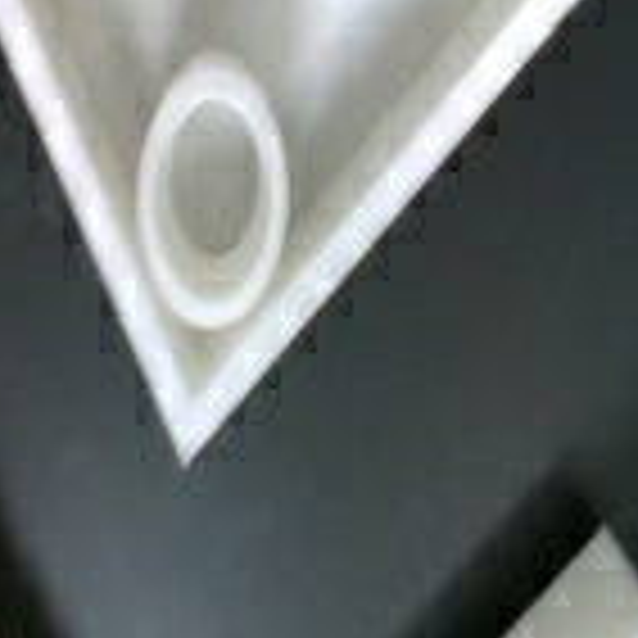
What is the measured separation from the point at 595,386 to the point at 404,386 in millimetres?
53

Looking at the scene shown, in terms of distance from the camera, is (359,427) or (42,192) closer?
(42,192)

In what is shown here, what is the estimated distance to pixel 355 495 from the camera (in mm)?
202

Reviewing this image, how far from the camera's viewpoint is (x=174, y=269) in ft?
0.52

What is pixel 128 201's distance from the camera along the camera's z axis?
170 mm

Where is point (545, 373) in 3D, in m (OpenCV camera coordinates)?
(0.062, 0.009, 0.204)

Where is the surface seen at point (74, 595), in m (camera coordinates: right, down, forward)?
(-0.068, 0.044, 0.194)

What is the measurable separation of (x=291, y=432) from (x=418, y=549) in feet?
0.14

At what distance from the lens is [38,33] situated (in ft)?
0.49

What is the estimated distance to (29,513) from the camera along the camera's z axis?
7.44 inches

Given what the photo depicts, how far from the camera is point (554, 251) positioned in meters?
0.20

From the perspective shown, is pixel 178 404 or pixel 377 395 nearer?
pixel 178 404

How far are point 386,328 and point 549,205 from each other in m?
0.05

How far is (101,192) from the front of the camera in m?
0.15

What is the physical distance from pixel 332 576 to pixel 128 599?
58 millimetres

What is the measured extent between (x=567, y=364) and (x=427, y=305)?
0.04 metres

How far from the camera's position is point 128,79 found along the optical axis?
0.17 m

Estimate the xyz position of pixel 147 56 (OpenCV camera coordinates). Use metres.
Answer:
(-0.043, -0.037, 0.175)

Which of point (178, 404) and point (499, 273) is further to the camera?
point (499, 273)

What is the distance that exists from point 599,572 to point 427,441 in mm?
48

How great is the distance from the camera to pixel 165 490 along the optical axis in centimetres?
19.4
